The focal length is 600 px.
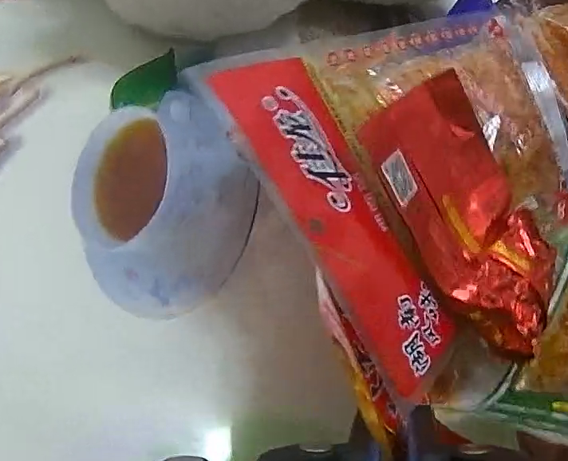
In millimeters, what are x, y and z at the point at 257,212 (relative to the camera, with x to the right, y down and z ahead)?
(-10, -6, 215)

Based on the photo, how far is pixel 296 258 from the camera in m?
0.208

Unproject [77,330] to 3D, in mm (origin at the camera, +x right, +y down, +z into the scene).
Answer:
(-64, 29, 173)

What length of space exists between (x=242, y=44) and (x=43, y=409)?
17.7 centimetres

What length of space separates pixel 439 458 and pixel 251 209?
0.430 feet

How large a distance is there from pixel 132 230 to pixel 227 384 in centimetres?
6.1

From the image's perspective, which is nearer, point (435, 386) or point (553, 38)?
point (435, 386)

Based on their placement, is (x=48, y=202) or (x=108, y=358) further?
(x=48, y=202)

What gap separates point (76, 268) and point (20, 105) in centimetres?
7.6

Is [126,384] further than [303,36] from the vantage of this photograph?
No

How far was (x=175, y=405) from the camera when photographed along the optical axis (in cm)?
16.8

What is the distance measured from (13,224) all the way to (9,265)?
0.016m

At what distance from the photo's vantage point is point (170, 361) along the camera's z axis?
17.5cm

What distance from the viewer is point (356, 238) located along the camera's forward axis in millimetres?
165

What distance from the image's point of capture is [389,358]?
161mm

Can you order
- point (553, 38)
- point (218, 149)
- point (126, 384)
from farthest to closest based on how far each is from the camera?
point (553, 38) → point (218, 149) → point (126, 384)

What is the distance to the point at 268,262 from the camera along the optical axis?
20.4cm

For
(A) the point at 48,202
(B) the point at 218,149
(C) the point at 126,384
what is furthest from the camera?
(B) the point at 218,149

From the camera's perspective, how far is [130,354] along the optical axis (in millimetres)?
173

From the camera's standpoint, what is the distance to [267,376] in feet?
0.591

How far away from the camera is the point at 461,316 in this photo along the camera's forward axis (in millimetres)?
181

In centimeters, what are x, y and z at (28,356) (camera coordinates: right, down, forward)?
(-7.7, 3.5, 16.4)

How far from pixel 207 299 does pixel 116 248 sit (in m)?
0.035
